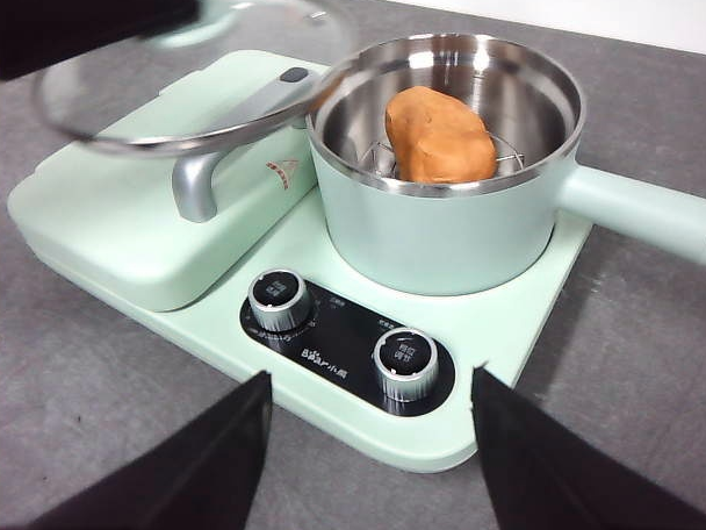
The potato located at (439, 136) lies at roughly 28.5 cm from the camera.
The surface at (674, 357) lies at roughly 33.2 cm from the camera.
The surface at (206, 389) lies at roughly 35.0 cm from the camera.
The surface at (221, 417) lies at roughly 9.8 cm from the camera.
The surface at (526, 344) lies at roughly 28.7 cm from the camera.
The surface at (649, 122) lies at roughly 49.8 cm from the camera.
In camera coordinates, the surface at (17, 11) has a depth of 22.5 cm.
